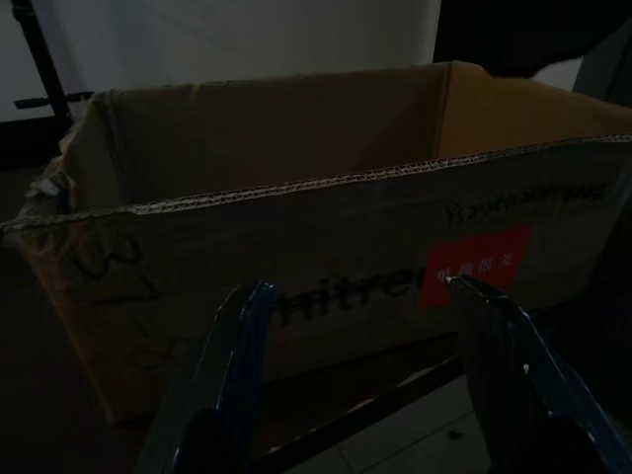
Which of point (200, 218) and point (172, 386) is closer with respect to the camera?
point (172, 386)

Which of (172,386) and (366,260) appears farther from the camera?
(366,260)

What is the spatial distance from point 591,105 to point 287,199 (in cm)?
33.2

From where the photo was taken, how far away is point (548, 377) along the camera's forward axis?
68mm

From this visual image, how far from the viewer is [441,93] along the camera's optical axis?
1.817ft

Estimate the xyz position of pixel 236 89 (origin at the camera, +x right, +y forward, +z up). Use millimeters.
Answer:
(-99, 468, 173)

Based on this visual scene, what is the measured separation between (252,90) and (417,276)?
315mm

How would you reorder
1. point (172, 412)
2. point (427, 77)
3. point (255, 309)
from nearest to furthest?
point (172, 412) < point (255, 309) < point (427, 77)

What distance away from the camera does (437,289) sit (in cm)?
30.4

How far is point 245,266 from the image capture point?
0.225 metres

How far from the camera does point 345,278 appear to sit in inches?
10.20

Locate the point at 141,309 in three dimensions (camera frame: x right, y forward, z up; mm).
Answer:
(-100, 223, -40)

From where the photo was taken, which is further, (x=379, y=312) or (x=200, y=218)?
(x=379, y=312)

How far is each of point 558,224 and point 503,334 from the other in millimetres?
277

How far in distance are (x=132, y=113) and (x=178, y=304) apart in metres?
0.300

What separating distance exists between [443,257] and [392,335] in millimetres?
78

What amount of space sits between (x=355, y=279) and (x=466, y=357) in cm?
16.7

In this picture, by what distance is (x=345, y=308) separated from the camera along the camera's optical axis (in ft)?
0.909

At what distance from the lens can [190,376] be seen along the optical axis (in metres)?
0.070

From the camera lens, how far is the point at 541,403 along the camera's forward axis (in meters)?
0.065

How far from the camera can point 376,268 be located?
26.4 cm

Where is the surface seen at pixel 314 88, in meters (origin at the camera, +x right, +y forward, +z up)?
(-0.008, 0.499, 0.185)

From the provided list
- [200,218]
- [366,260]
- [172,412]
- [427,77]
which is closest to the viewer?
[172,412]
